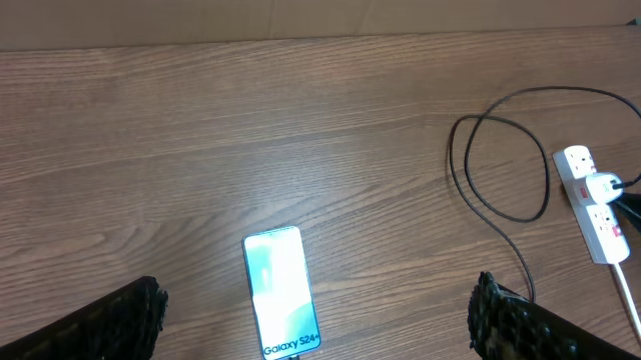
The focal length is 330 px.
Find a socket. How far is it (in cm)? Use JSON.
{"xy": [606, 241], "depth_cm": 54.6}
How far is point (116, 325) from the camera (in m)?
0.08
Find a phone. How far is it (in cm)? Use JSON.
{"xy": [274, 255], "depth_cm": 43.0}
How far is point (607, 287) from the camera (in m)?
0.56
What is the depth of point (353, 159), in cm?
49.9
